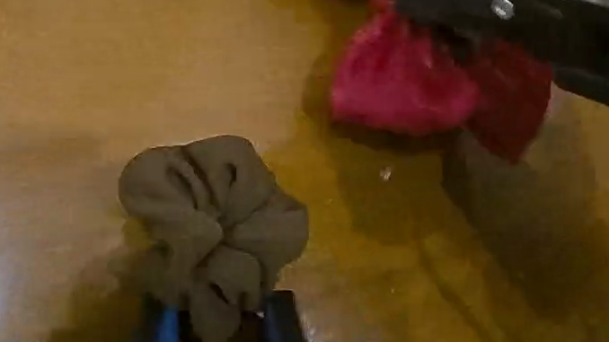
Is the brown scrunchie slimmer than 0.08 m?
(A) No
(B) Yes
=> B
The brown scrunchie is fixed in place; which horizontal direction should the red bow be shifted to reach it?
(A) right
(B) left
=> B
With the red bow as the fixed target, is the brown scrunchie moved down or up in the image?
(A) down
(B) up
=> B
